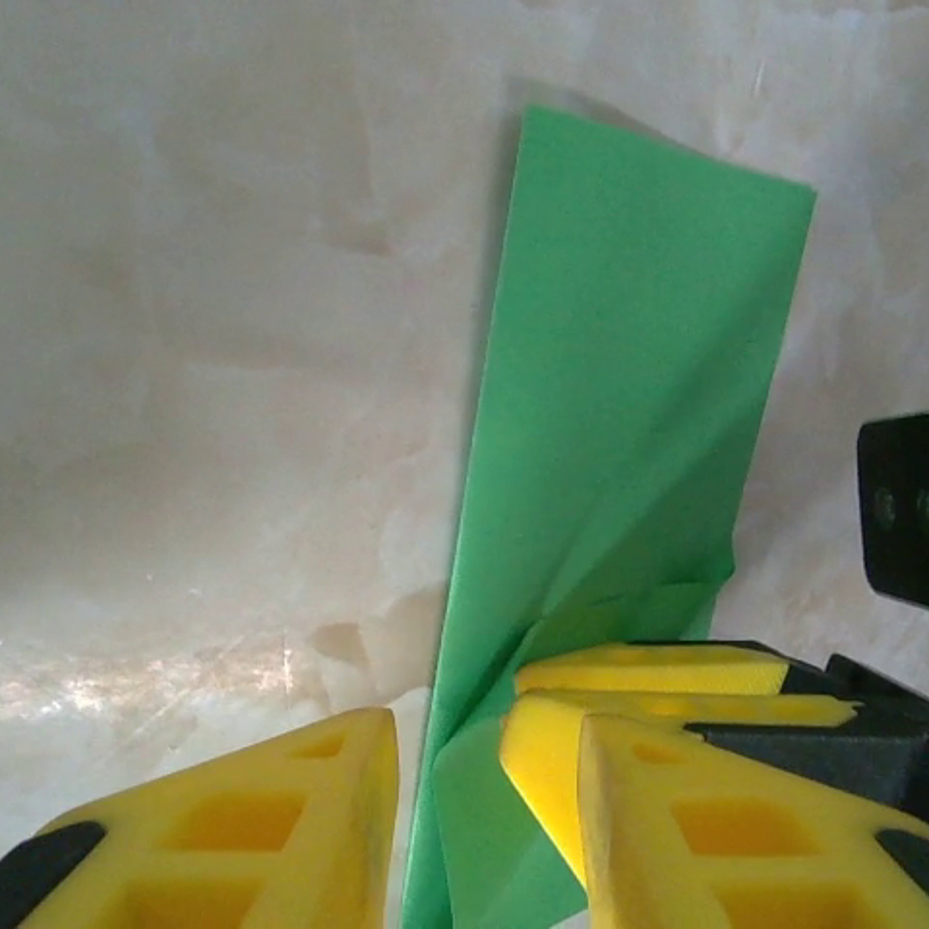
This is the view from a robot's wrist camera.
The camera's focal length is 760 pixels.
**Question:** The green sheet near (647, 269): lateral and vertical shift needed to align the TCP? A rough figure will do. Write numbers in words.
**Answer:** Right: three centimetres, up: four centimetres.

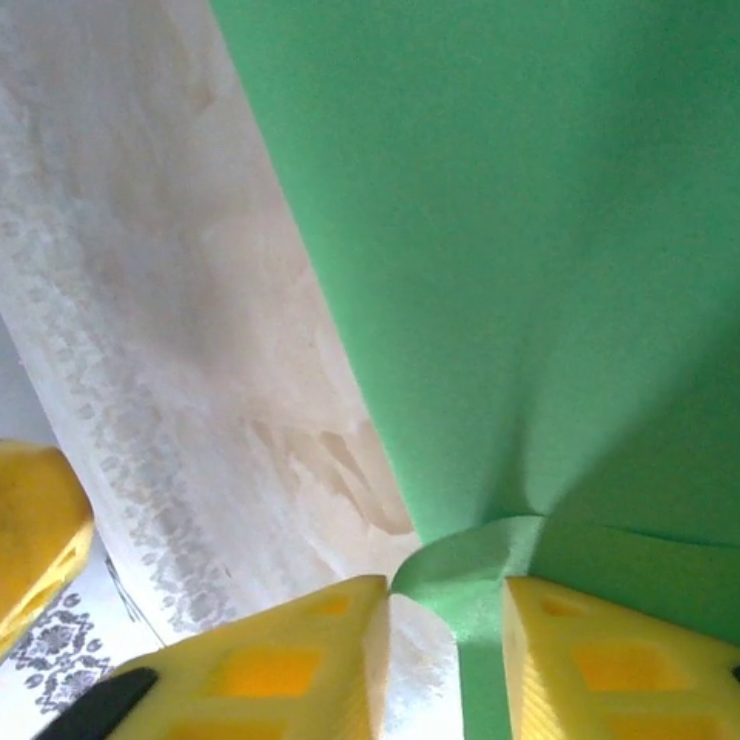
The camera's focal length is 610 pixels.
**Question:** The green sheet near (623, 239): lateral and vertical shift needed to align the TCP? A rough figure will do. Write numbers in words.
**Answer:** Right: two centimetres, up: six centimetres.

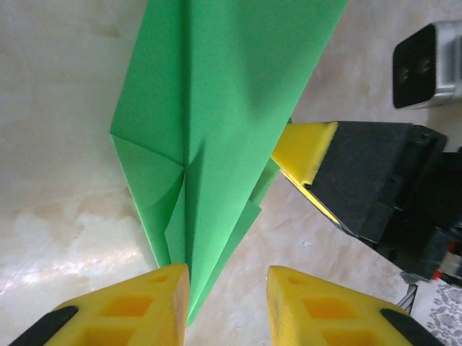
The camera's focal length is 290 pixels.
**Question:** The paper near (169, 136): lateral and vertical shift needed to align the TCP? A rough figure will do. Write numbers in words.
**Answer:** Left: three centimetres, up: three centimetres.

